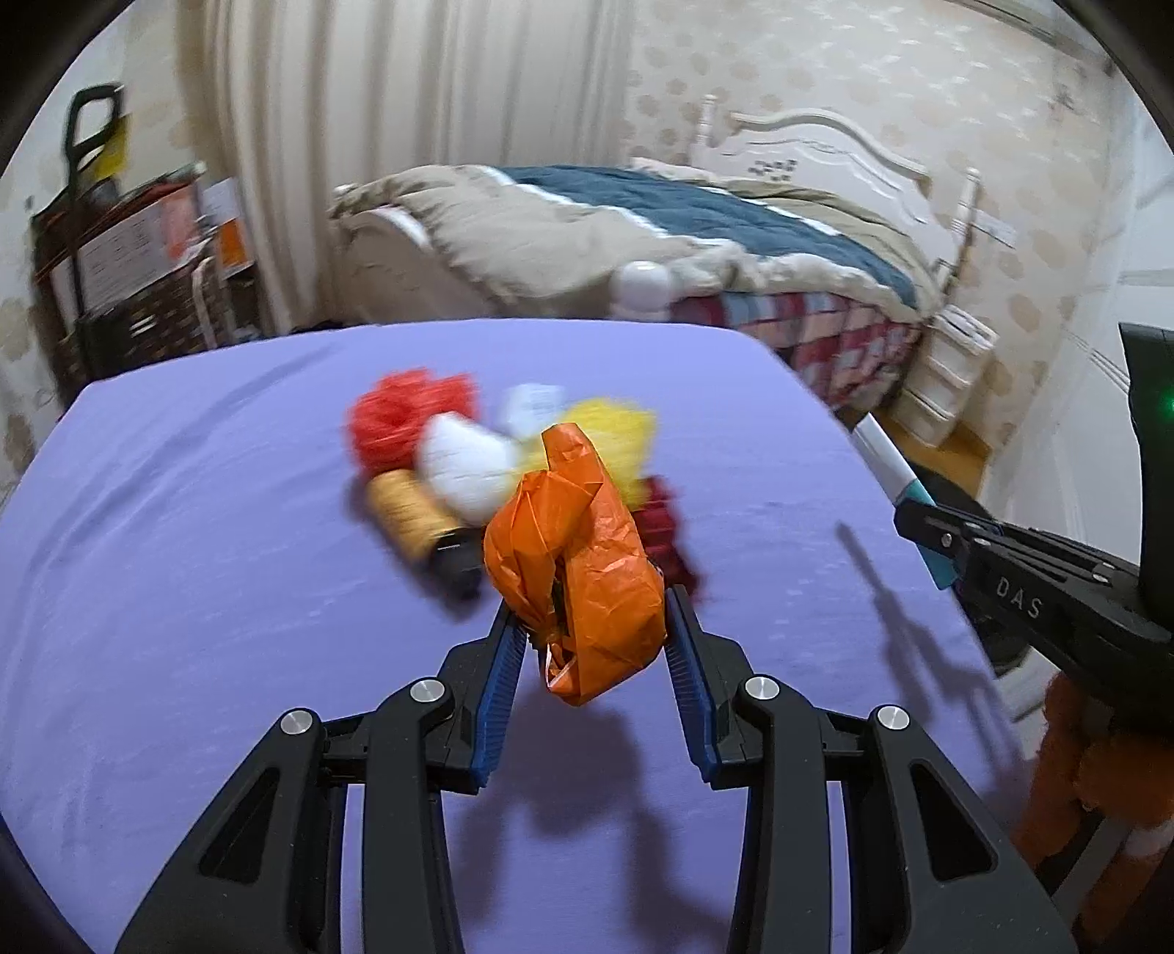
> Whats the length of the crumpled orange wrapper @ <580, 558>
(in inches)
2.1
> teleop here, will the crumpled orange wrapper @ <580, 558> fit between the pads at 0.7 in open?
no
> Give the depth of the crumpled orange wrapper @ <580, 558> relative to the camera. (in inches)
4.0
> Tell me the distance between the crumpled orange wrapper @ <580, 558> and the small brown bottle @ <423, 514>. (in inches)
4.1
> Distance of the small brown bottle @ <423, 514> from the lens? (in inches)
7.1
